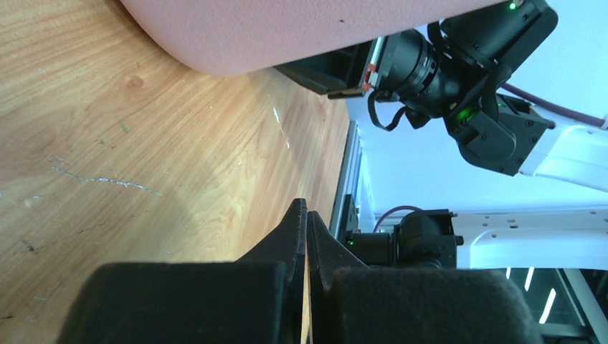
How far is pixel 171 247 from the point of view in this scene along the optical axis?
0.14 meters

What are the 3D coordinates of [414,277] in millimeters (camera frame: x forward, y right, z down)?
(33, 11, 11)

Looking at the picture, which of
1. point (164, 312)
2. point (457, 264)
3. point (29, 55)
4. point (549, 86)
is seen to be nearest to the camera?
point (164, 312)

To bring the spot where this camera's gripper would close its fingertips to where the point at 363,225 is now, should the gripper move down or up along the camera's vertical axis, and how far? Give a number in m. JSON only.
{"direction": "down", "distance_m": 0.084}

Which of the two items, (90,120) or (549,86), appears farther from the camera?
(549,86)

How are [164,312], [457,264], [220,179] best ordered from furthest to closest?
[457,264], [220,179], [164,312]

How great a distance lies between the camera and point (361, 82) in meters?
0.22

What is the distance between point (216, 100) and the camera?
18.1 cm

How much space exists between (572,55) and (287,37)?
23.31 inches

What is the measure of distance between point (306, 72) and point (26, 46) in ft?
0.52

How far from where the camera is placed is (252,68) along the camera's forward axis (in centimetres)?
14.8

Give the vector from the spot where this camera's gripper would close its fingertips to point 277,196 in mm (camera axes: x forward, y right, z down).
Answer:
(104, -26, -1)

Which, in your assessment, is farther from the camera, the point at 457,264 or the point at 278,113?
the point at 457,264

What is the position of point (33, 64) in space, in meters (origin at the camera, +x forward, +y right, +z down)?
(0.092, -0.083, -0.033)

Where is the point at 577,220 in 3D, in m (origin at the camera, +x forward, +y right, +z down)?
(0.352, 0.309, 0.052)

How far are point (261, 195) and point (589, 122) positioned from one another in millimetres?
315

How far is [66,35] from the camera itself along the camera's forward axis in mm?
102

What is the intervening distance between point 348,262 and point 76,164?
0.308ft

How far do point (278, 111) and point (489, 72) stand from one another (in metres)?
0.18

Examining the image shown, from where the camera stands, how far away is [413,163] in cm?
69.2

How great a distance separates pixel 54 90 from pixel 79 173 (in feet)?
0.09

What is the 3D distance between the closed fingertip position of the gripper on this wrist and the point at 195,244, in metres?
0.06

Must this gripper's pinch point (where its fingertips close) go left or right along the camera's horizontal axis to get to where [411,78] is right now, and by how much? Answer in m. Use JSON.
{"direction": "right", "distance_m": 0.085}

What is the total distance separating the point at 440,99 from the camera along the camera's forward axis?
27.8 centimetres

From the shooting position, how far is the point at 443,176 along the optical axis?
2.291 feet

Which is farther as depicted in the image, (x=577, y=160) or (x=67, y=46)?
(x=577, y=160)

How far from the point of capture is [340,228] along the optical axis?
44.6 centimetres
